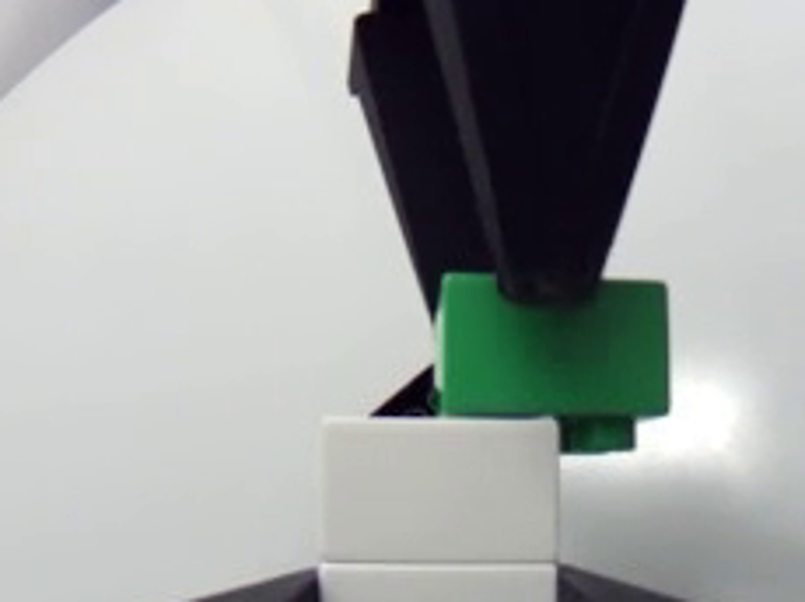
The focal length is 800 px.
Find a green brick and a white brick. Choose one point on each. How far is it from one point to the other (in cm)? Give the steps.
Green brick: pixel (554, 358), depth ≈ 10.9 cm
White brick: pixel (442, 544), depth ≈ 10.4 cm
Offset across the image ≈ 2.9 cm
Depth offset = 10.9 − 10.4 = 0.5 cm
Distance = √(offset across the image² + depth offset²) = √(2.9² + 0.5²) = 2.9 cm
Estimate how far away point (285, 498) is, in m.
0.323
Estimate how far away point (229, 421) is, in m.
0.357
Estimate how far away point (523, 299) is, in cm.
9.2
